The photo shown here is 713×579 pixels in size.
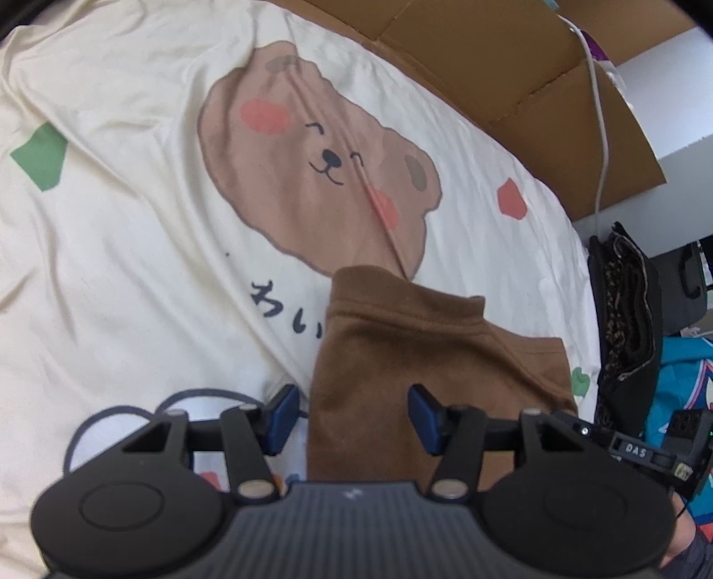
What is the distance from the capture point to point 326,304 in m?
0.169

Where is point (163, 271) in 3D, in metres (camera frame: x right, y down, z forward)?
(-0.082, -0.018, 0.127)

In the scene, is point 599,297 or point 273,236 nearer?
point 273,236

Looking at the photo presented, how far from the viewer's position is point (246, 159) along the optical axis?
6.49 inches

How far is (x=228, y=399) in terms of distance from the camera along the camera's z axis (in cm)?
13.2

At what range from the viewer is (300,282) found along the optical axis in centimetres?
16.6

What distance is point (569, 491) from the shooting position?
2.09 inches

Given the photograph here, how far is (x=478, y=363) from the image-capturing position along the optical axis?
0.200m

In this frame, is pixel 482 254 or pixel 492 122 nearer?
pixel 482 254

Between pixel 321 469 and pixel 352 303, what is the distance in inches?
2.98

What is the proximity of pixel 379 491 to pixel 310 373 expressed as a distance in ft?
0.307

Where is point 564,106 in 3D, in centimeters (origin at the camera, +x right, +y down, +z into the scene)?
(31.0, -30.5, 34.7)

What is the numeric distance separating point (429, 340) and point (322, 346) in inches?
2.44

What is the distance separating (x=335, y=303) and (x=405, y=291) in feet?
0.126

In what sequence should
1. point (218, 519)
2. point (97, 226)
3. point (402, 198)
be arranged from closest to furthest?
point (218, 519), point (97, 226), point (402, 198)

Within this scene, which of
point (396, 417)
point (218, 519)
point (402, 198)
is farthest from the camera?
point (402, 198)

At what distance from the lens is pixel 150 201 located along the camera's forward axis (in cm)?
13.1

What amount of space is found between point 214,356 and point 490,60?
0.463 meters

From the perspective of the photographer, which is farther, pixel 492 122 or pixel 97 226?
pixel 492 122

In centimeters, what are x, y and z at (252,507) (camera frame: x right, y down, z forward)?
(-1.9, 3.7, 5.4)

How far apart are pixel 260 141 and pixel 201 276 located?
93 mm

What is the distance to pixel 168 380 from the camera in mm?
119

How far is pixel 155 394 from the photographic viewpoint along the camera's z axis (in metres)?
0.115
